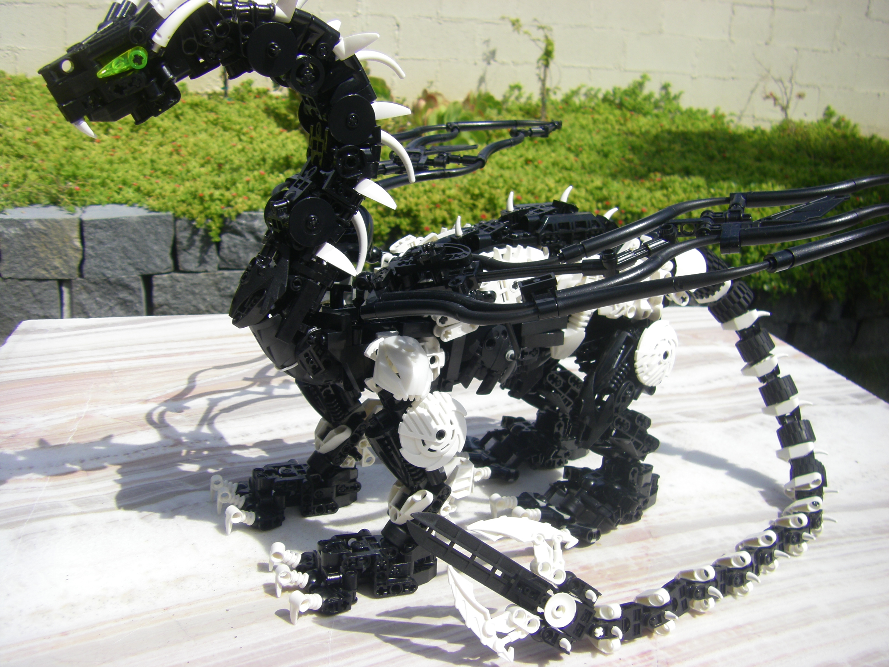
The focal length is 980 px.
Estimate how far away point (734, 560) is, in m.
0.506
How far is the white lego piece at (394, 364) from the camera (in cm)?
46.3
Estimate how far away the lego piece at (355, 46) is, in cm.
47.4
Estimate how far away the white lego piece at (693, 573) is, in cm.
49.3
